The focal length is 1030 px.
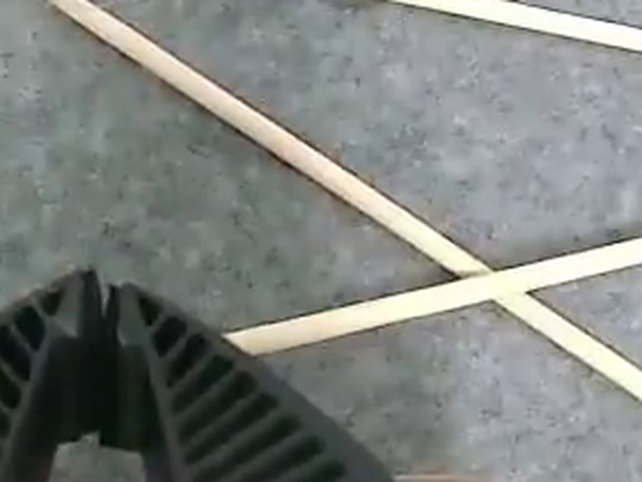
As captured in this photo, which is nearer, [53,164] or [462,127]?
[53,164]

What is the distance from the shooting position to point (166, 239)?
22.9 centimetres

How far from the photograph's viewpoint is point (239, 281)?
23.2 cm

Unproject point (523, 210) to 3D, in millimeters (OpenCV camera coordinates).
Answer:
(48, -8, 259)

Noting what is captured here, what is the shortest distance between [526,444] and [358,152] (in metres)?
0.07

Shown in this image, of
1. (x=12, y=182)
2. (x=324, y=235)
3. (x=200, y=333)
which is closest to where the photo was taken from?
(x=200, y=333)

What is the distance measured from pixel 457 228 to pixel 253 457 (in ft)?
0.51

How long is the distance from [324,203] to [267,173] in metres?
0.01

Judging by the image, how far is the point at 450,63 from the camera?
26.4cm

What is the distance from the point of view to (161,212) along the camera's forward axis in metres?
0.23

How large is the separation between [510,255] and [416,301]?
30 mm

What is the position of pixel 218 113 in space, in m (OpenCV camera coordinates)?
(-0.023, -0.029, 0.239)

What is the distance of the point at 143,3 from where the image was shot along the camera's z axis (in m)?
0.24

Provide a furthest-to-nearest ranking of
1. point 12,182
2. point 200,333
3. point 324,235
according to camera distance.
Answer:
1. point 324,235
2. point 12,182
3. point 200,333

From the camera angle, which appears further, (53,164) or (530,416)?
(530,416)

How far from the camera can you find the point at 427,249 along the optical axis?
0.24m

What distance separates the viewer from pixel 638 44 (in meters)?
0.28

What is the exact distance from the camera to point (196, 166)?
23.5 centimetres

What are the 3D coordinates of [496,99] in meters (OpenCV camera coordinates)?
(0.044, -0.035, 0.265)

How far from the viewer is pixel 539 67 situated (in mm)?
271

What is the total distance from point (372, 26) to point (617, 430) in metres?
0.11
